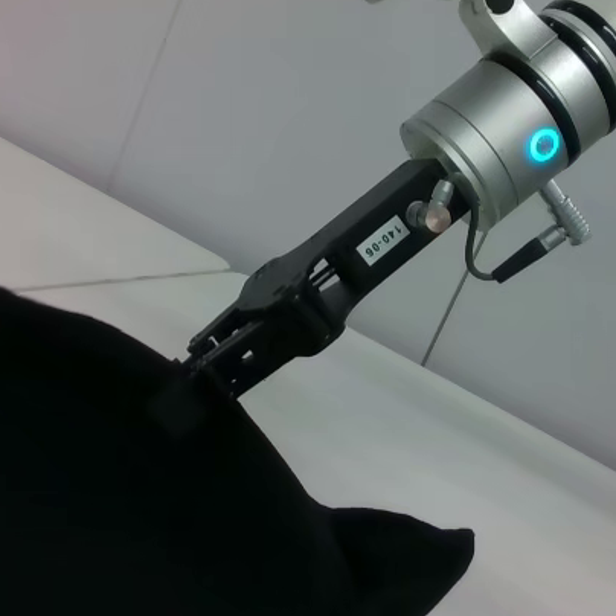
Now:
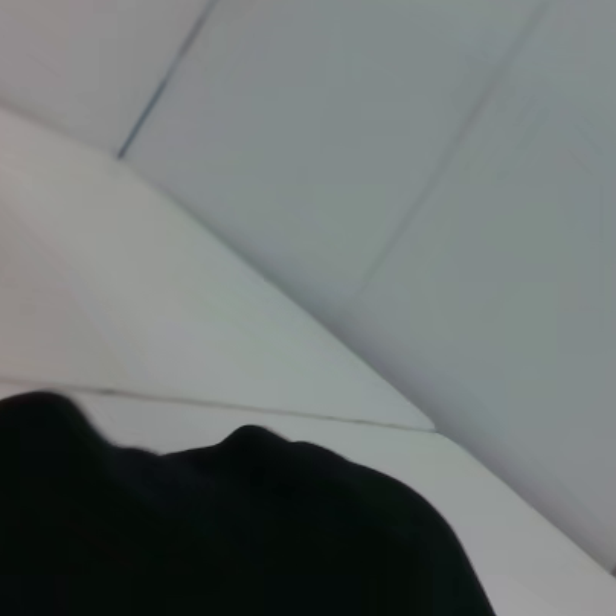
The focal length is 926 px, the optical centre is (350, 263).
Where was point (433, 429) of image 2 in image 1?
[228, 268]
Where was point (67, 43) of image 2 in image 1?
out of view
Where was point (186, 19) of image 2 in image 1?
out of view
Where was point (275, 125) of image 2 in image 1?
out of view
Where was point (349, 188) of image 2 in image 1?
[90, 32]
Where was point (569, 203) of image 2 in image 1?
[322, 10]
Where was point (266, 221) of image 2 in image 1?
[7, 85]
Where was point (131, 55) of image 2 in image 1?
out of view
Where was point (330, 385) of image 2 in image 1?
[106, 247]
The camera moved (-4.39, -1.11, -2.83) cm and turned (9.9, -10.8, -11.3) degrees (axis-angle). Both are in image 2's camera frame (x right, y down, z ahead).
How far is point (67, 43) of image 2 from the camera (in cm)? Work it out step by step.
Match in image 1: out of view, so can't triangulate
Depth by eye ~ 106.3 cm
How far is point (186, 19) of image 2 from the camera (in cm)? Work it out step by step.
Match in image 1: out of view, so can't triangulate
Depth by eye ~ 114.9 cm
